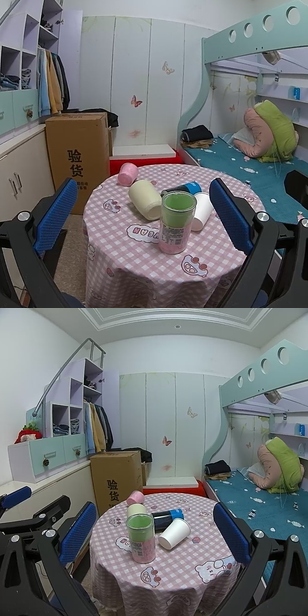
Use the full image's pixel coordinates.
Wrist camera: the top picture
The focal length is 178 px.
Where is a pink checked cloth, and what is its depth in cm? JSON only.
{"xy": [143, 256], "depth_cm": 30.1}
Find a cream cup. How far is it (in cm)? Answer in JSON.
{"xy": [144, 199], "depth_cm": 42.0}
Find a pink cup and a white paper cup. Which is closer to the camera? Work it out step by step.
Pink cup: pixel (127, 174), depth ≈ 58.0 cm
White paper cup: pixel (200, 211), depth ≈ 37.3 cm
Comparison: 37.3 < 58.0
Answer: white paper cup
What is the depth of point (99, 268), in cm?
30.5
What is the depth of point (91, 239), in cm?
34.0
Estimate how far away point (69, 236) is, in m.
1.052
